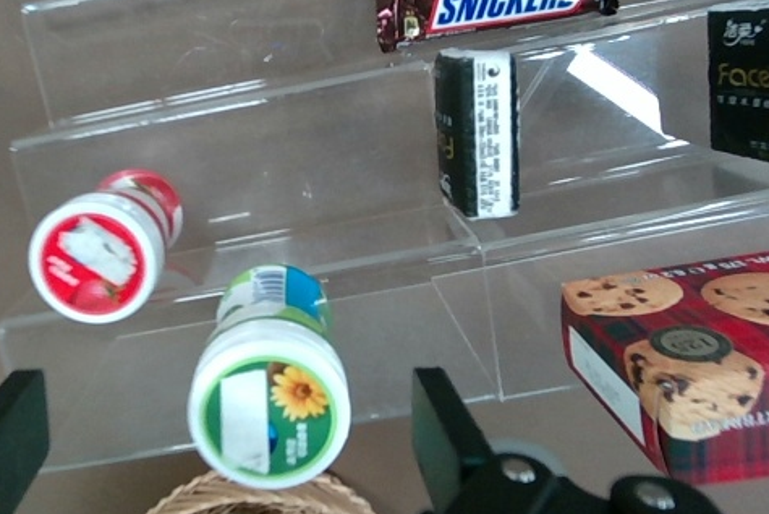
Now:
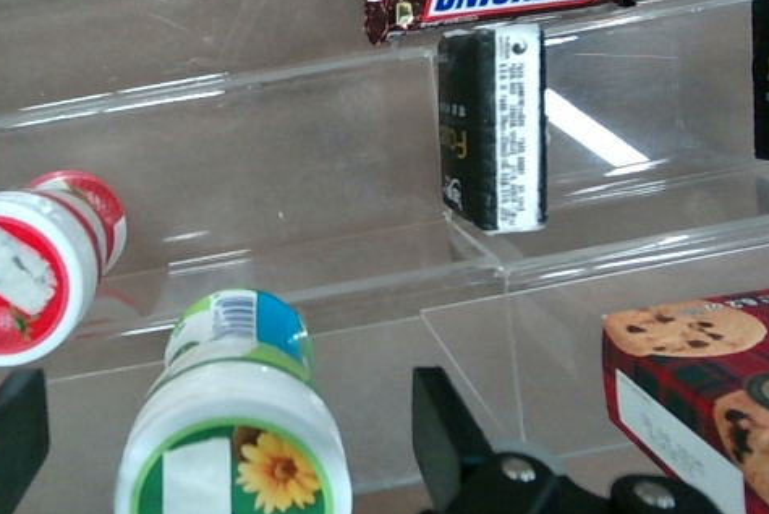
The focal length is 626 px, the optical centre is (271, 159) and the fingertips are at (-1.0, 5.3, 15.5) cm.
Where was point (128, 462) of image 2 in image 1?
[195, 389]
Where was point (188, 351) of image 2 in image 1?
[235, 311]
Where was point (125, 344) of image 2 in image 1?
[186, 307]
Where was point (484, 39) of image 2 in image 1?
[465, 66]
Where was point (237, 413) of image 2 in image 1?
[270, 353]
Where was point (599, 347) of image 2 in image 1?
[560, 308]
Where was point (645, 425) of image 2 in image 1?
[587, 368]
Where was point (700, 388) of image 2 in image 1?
[618, 338]
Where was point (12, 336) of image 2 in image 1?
[104, 301]
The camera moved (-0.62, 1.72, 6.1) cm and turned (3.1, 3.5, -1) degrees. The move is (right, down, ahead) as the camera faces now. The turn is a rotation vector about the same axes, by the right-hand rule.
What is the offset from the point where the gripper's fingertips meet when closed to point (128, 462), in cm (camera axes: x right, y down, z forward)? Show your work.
In image 1: (195, 389)
Lens distortion: small, but there's too little parallax to triangulate reliably
Depth by eye: about 13.8 cm
Right of the camera = (x - centre x) * depth / focal length = (128 - 271) * 13.8 / 626 = -3.2 cm
Down from the camera = (y - centre y) * depth / focal length = (462 - 159) * 13.8 / 626 = 6.7 cm
Offset = (right, down, depth) - fingertips = (-3.2, 6.7, 13.8) - (-1.0, 5.3, 15.5) = (-2.2, 1.4, -1.7) cm
Between the fingers? maybe
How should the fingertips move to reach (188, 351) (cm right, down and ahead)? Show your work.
In image 1: (235, 311)
Lens distortion: small
With the camera's turn undone = (235, 311) rotated by (-3.1, -3.5, 1) degrees = (193, 347)
Shift in x = 193 - 188 = 5 px, too small to triangulate
Depth by eye: about 17.6 cm
Right of the camera = (x - centre x) * depth / focal length = (188 - 271) * 17.6 / 626 = -2.3 cm
Down from the camera = (y - centre y) * depth / focal length = (351 - 159) * 17.6 / 626 = 5.4 cm
Offset = (right, down, depth) - fingertips = (-2.3, 5.4, 17.6) - (-1.0, 5.3, 15.5) = (-1.3, 0.1, 2.1) cm
Between the fingers? no
